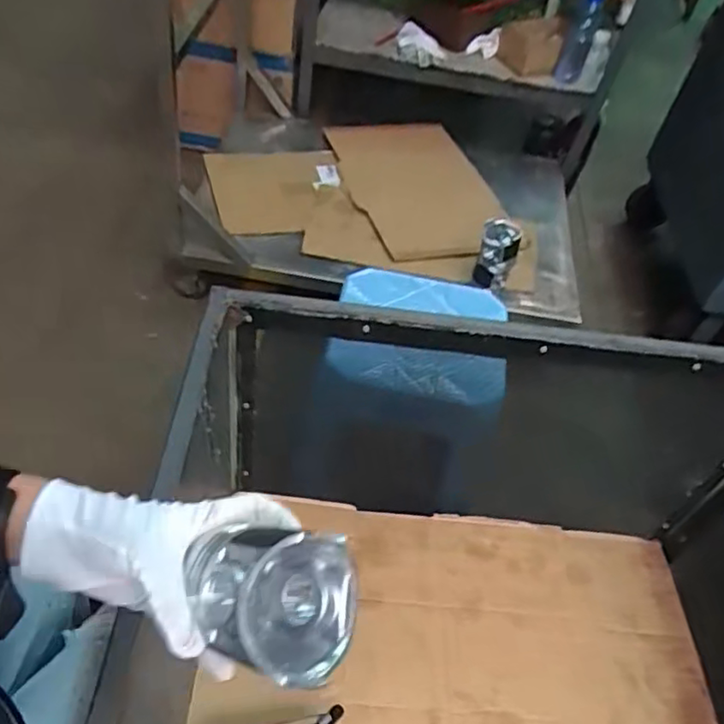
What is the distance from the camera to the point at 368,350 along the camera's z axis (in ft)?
3.217

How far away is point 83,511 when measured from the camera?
1.146ft

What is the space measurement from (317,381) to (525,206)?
3.863ft

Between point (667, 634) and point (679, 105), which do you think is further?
point (679, 105)

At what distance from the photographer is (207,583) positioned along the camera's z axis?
1.079 ft

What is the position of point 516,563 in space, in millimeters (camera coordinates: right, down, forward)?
(232, 310, 959)

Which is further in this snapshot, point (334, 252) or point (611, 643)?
point (334, 252)

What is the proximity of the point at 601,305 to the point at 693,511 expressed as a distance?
38.74 inches

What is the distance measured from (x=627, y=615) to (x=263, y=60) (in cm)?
179.2

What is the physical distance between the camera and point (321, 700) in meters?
0.758

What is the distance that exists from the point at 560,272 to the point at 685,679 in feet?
3.593

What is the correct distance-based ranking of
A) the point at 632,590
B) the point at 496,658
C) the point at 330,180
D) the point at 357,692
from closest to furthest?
the point at 357,692, the point at 496,658, the point at 632,590, the point at 330,180

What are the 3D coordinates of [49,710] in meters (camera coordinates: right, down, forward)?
(-0.270, 0.299, 0.476)

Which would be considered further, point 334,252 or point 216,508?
point 334,252

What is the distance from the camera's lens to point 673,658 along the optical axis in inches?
34.65

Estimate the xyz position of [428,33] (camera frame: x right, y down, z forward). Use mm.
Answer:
(182, -975, 2245)

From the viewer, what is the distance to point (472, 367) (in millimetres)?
1019

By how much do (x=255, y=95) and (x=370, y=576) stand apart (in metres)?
1.567

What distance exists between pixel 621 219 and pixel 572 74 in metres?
0.480

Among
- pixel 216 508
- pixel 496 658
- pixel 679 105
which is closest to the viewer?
pixel 216 508

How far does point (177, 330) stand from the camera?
5.529 ft

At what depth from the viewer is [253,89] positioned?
2031mm

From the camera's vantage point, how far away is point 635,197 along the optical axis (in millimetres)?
2271
